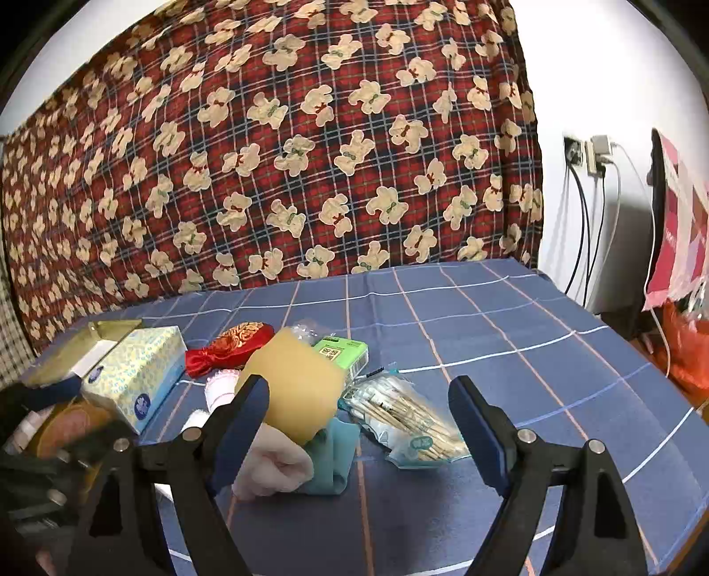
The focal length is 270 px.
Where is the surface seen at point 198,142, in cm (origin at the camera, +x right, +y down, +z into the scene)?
(-28.6, -29.3, 36.2)

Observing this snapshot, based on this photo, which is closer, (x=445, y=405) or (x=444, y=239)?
(x=445, y=405)

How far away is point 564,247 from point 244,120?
75.2cm

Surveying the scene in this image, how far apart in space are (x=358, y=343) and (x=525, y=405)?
0.167 metres

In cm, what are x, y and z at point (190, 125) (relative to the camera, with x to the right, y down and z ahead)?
(-30.3, -32.5, 34.2)

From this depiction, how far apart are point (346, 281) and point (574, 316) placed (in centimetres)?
37.8

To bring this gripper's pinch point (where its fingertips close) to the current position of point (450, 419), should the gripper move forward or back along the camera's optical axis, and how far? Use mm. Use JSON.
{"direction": "forward", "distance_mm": 65}

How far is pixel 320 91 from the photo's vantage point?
1.182 ft

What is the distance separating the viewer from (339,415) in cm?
20.9

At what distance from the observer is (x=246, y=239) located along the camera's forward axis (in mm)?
474

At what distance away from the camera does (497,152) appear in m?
0.432

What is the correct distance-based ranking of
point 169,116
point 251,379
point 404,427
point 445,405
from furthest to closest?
1. point 169,116
2. point 445,405
3. point 404,427
4. point 251,379

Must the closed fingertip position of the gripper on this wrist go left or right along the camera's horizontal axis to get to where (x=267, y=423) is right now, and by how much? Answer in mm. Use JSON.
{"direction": "left", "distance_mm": 57}

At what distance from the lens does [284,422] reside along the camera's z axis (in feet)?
0.498

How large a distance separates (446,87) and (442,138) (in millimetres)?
108

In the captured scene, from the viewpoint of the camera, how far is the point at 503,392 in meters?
0.209

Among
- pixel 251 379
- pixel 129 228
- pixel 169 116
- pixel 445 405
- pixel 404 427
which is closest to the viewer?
pixel 251 379

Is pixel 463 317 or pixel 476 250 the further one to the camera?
pixel 476 250

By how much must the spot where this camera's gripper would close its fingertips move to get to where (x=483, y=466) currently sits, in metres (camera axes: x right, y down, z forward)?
(0.040, 0.016, -0.058)

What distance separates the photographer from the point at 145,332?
254mm

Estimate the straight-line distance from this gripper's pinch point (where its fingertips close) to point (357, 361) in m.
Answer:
0.123

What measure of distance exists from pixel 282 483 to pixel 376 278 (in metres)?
0.390

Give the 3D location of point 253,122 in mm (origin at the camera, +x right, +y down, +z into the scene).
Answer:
(-182, -318, 372)

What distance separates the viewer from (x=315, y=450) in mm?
163

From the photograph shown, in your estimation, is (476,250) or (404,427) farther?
(476,250)

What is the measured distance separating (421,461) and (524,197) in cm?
51.7

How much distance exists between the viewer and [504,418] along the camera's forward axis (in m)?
0.076
